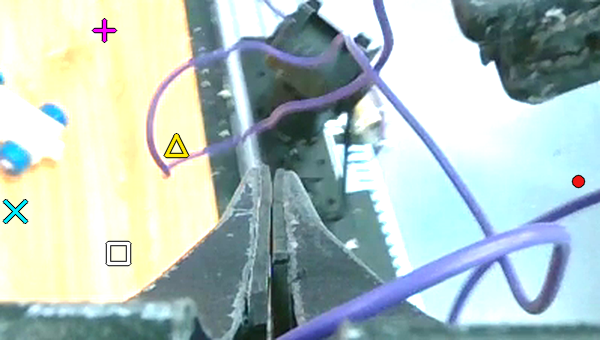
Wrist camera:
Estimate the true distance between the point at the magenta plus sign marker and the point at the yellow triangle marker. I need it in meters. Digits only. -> 0.139
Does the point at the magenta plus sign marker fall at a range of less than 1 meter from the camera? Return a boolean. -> true
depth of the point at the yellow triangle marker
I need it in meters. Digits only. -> 0.573
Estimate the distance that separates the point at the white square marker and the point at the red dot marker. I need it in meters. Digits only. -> 0.502
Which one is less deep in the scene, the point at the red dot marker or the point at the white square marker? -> point at the white square marker
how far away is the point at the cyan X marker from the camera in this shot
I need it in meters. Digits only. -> 0.491
